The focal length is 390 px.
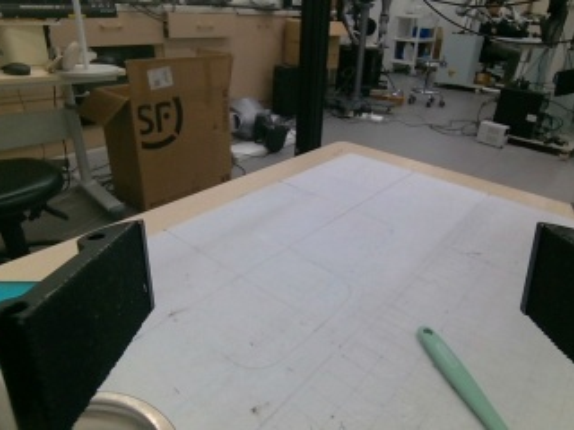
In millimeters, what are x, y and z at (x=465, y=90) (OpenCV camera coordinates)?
(2128, -1487, 4563)

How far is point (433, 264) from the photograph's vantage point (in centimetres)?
41.6

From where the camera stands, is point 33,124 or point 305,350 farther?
point 33,124

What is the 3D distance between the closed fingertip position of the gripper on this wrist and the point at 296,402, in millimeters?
197

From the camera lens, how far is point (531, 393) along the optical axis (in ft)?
0.911

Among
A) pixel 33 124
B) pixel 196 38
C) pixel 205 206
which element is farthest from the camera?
pixel 196 38

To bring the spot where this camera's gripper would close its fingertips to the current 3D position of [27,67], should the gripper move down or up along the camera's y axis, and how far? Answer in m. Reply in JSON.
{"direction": "up", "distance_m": 0.501}

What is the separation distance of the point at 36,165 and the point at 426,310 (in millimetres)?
1165

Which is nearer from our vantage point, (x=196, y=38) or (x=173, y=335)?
(x=173, y=335)

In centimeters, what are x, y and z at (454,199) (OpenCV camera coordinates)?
(24.5, -2.2, 56.2)

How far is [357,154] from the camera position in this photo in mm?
735

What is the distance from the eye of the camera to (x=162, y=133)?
1.687 m

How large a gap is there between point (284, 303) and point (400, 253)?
0.510ft

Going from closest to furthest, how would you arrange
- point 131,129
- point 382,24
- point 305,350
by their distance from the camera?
1. point 305,350
2. point 131,129
3. point 382,24

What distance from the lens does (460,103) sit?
3.991 metres

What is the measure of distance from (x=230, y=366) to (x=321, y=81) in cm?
131.2

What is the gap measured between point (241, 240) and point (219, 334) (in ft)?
0.472

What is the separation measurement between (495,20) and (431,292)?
4807mm

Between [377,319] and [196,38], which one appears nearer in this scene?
[377,319]

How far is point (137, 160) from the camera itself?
1655mm

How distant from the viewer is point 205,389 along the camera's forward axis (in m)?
0.275

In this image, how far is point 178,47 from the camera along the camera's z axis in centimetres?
265.8

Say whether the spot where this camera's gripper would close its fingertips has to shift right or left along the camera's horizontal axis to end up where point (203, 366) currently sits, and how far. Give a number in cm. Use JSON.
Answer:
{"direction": "left", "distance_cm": 7.5}

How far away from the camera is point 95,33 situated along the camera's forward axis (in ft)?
7.487

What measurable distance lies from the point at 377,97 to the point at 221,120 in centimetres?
232.4

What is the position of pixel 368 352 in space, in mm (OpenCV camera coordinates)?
(65, 110, 308)

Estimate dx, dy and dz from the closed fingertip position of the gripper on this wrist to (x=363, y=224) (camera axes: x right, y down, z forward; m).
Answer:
(0.083, 0.005, 0.373)
